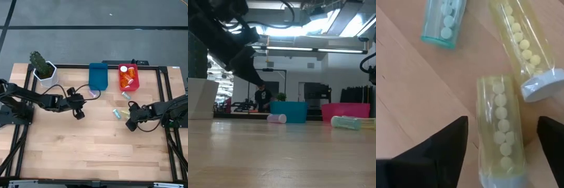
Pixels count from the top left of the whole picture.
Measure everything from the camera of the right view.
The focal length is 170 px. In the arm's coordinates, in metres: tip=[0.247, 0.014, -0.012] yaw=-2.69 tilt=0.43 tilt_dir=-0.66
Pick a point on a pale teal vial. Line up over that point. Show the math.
Pale teal vial: at (445, 21)
Spot straight below the gripper: (507, 121)
Gap right in the picture ≈ -0.037 m
Gap up in the picture ≈ 0.064 m
Picture right, in the arm's axes = (cos(yaw), sin(yaw)) = (cos(-2.69), sin(-2.69)) = (-0.900, -0.436)
Picture up, in the arm's axes = (-sin(yaw), cos(yaw)) = (0.436, -0.900)
Move = gap right · picture right + gap up · picture up = -0.037 · (-0.900, -0.436) + 0.064 · (0.436, -0.900) = (0.061, -0.041) m
Goal = tip + move = (0.247, 0.014) + (0.061, -0.041) = (0.308, -0.027) m
Length of the move = √(0.061² + (-0.041)²) = 0.073 m
Lined up already (within 0.02 m)? 0.073 ≥ 0.02, so no
